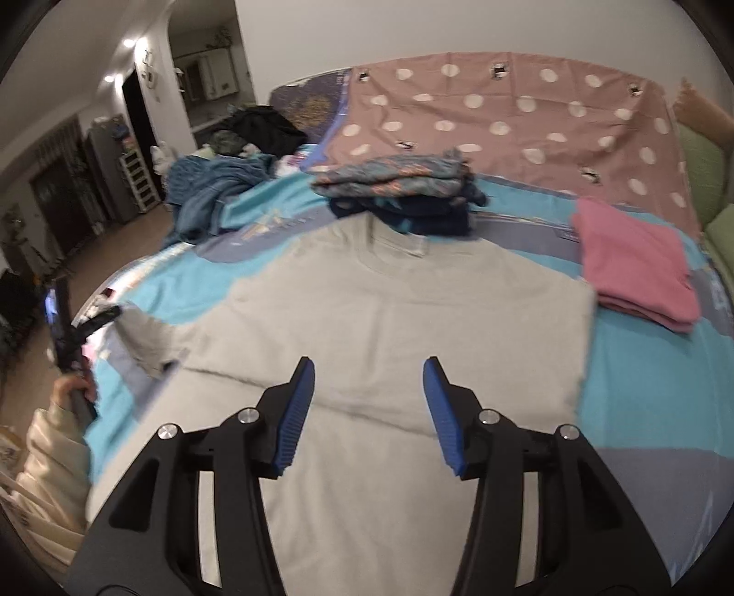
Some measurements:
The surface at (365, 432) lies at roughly 21.6 cm from the camera.
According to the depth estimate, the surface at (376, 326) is 30.0 cm from the camera.
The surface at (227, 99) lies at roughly 287.9 cm from the camera.
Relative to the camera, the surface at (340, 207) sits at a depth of 43.4 cm.
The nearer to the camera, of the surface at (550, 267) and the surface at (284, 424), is the surface at (284, 424).
